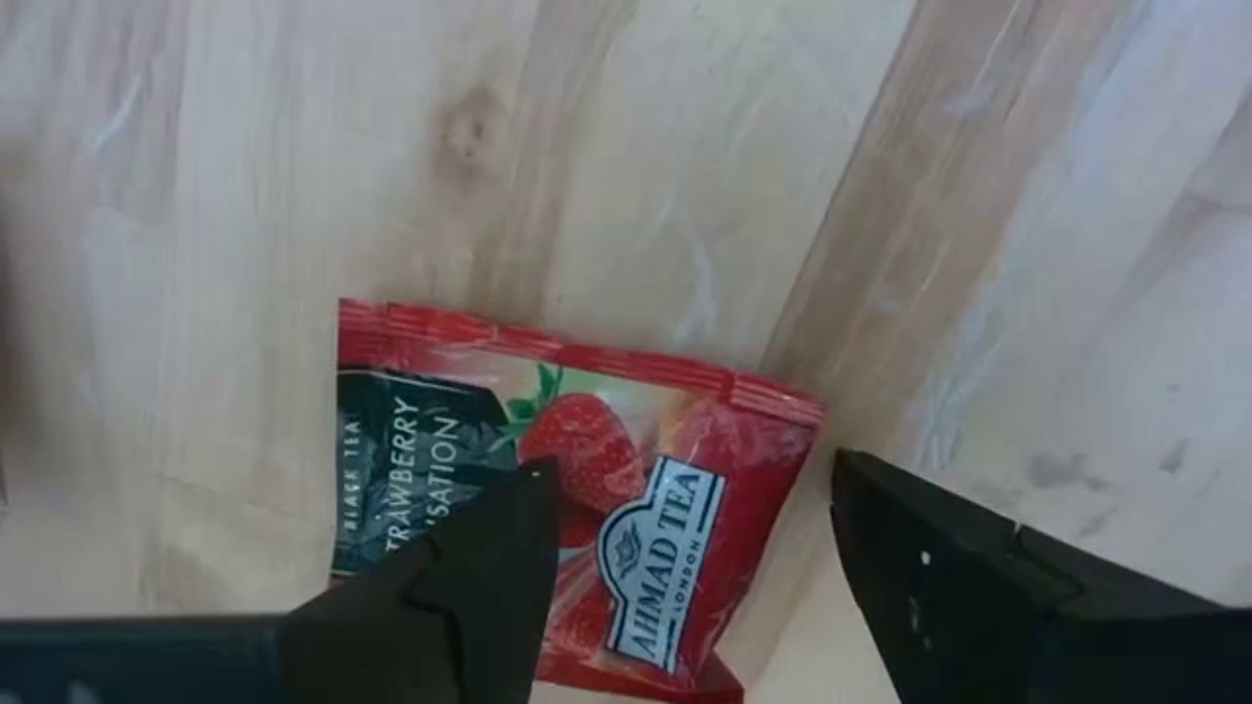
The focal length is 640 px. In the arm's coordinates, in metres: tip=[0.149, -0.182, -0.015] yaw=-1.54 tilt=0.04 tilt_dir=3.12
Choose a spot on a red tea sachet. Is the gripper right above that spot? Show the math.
Red tea sachet: at (568, 487)
Going straight down, the gripper lands at: (690, 468)
Offset right in the picture ≈ -0.020 m
Offset up in the picture ≈ 0.002 m
Picture right, in the arm's axes = (cos(yaw), sin(yaw)) = (cos(-1.54), sin(-1.54)) = (0.031, -1.000)
Picture up, in the arm's axes = (-sin(yaw), cos(yaw)) = (1.000, 0.031)
Move = offset right * picture right + offset up * picture up = -0.020 * (0.031, -1.000) + 0.002 * (1.000, 0.031) = (0.001, 0.020) m
New position = tip + move = (0.149, -0.182) + (0.001, 0.020) = (0.150, -0.162) m
Distance to move = sqrt(0.001^2 + 0.020^2) = 0.02002 m
Lined up (within 0.02 m)? 0.02002 >= 0.02, so no
